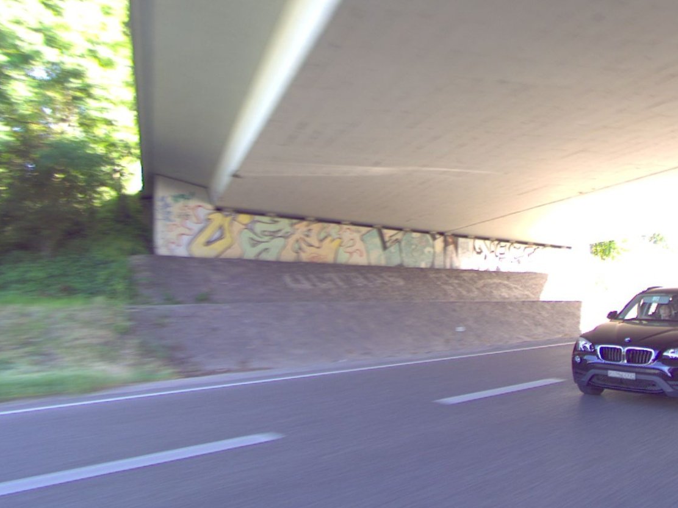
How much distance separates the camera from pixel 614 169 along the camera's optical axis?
19909mm

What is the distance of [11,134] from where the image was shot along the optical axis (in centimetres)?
1771

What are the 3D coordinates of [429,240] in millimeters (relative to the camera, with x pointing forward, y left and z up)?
(32563, -4785, 668)

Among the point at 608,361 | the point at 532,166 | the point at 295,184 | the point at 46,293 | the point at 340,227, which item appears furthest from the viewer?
the point at 340,227

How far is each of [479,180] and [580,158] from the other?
3610 mm

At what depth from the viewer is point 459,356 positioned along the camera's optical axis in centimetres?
1285

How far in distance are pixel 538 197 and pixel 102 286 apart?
16.8 metres

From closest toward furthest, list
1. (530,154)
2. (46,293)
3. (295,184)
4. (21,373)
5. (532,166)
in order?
(21,373)
(46,293)
(530,154)
(532,166)
(295,184)

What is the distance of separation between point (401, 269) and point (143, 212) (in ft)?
39.1

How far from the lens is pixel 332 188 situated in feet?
71.5

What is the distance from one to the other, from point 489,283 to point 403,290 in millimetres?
7248

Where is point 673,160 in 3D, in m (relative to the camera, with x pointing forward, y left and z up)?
(19.17, -10.25, 2.74)

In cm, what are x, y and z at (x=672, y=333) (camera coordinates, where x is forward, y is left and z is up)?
(783, -423, -98)

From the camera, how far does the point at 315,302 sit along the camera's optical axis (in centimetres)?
1847

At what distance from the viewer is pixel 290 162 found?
17730 millimetres

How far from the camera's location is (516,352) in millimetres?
13626

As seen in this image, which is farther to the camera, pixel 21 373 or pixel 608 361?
pixel 21 373

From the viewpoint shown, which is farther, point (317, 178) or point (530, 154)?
point (317, 178)

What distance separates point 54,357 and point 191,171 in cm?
1115

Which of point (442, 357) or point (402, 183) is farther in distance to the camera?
point (402, 183)

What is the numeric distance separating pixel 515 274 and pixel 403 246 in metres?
7.92

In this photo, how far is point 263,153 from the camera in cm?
1663

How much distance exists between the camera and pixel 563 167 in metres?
19.4
